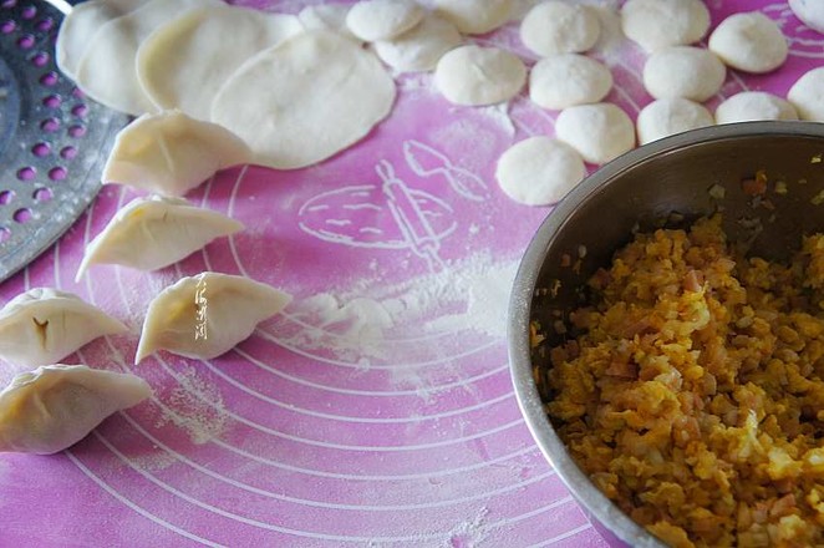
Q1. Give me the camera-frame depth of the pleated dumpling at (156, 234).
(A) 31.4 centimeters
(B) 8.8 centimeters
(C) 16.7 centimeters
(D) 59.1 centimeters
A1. D

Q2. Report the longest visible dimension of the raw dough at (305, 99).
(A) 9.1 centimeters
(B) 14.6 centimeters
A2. A

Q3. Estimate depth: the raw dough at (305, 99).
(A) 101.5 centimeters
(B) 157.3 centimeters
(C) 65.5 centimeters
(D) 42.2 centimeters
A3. C

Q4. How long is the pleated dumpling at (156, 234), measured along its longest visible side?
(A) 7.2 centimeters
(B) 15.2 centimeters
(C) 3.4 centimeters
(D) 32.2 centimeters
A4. A

